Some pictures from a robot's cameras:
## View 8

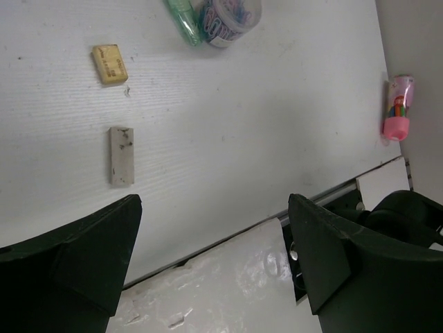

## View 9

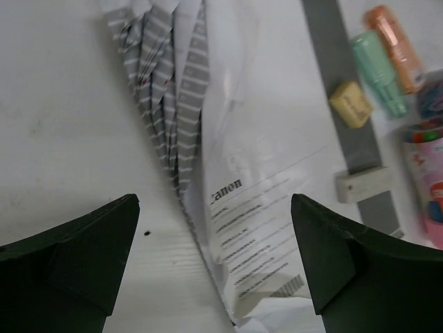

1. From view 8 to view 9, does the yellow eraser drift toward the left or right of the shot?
right
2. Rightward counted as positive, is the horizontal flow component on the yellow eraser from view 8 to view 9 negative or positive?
positive
